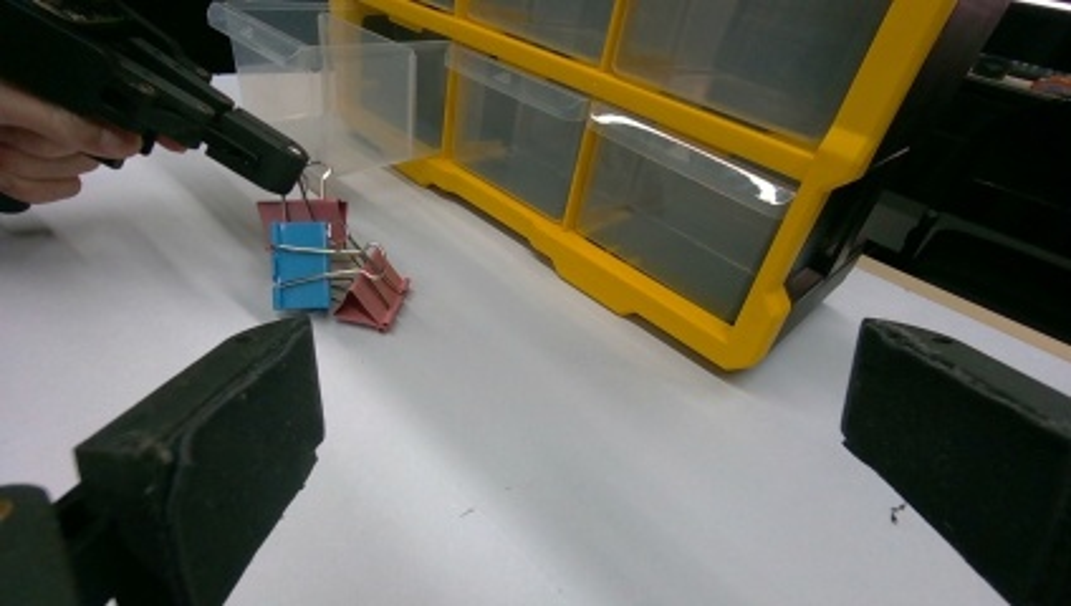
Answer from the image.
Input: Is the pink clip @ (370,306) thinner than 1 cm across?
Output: nope
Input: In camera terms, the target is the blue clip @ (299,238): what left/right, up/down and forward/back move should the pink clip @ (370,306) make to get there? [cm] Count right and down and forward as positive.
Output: -3.2, -3.3, -0.7
